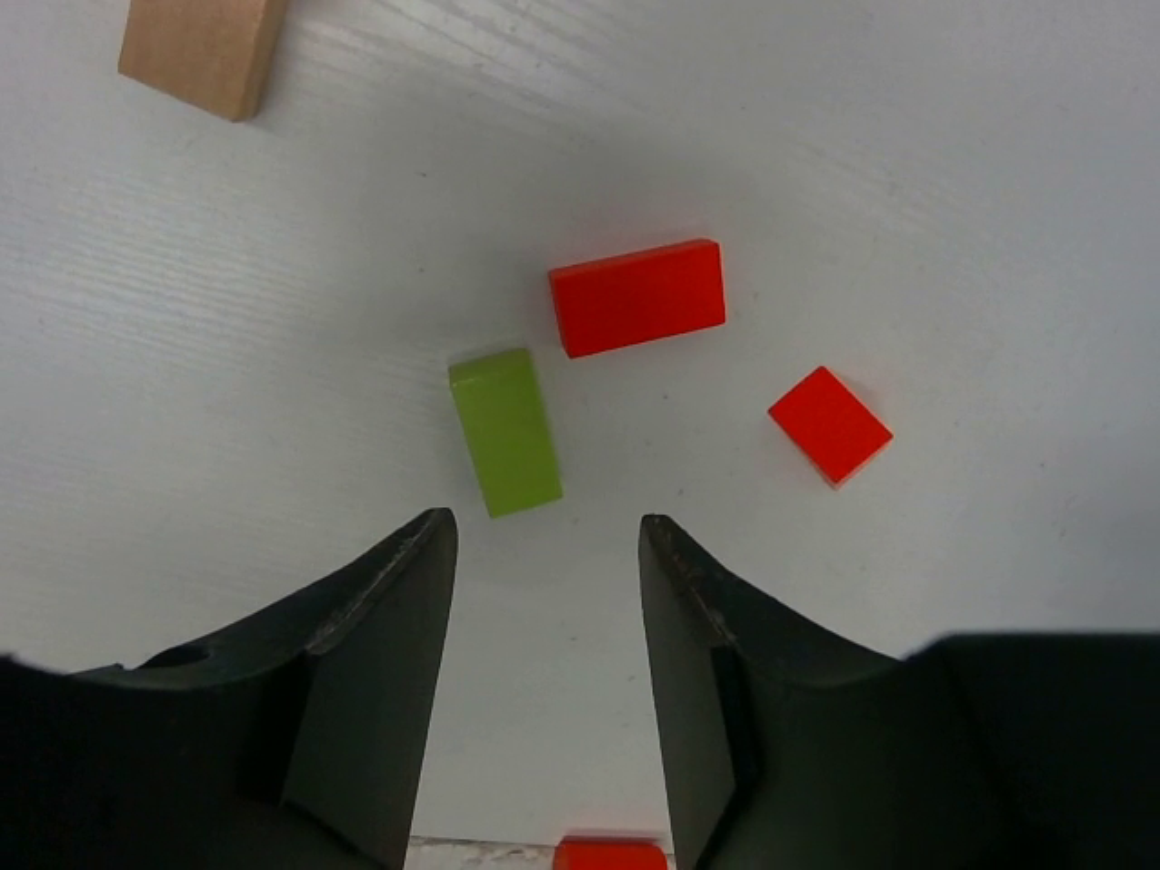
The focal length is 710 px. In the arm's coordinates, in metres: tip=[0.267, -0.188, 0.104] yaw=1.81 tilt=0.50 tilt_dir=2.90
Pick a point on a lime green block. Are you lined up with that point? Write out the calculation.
Lime green block: at (493, 388)
Spot straight below the gripper: (496, 401)
Error right in the picture ≈ -0.001 m
Error up in the picture ≈ 0.004 m
Picture right, in the arm's axes = (cos(yaw), sin(yaw)) = (cos(1.81), sin(1.81)) = (-0.237, 0.972)
Picture up, in the arm's axes = (-sin(yaw), cos(yaw)) = (-0.972, -0.237)
Move = error right × picture right + error up × picture up = -0.001 × (-0.237, 0.972) + 0.004 × (-0.972, -0.237) = (-0.004, -0.002) m
Goal = tip + move = (0.267, -0.188) + (-0.004, -0.002) = (0.263, -0.190) m
Length of the move = √((-0.004)² + (-0.002)²) = 0.004 m
Lined up (within 0.02 m)? 0.004 < 0.02, so yes
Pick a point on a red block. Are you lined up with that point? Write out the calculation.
Red block: at (626, 299)
Spot straight below the gripper: (496, 401)
Error right in the picture ≈ 0.039 m
Error up in the picture ≈ 0.030 m
Picture right, in the arm's axes = (cos(yaw), sin(yaw)) = (cos(1.81), sin(1.81)) = (-0.237, 0.972)
Picture up, in the arm's axes = (-sin(yaw), cos(yaw)) = (-0.972, -0.237)
Move = error right × picture right + error up × picture up = 0.039 × (-0.237, 0.972) + 0.030 × (-0.972, -0.237) = (-0.038, 0.031) m
Goal = tip + move = (0.267, -0.188) + (-0.038, 0.031) = (0.229, -0.157) m
Length of the move = √((-0.038)² + 0.031²) = 0.049 m
Lined up (within 0.02 m)? 0.049 ≥ 0.02, so no
